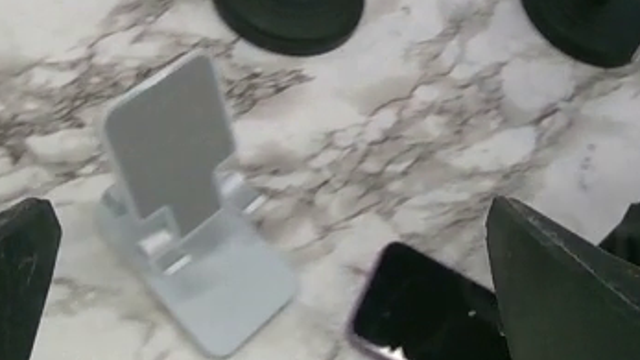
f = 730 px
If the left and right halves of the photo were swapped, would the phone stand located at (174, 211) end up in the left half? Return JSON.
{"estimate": "no"}
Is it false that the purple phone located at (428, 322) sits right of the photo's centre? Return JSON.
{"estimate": "no"}
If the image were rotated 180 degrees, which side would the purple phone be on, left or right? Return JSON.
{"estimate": "left"}
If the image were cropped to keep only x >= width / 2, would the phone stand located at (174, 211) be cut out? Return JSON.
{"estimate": "yes"}
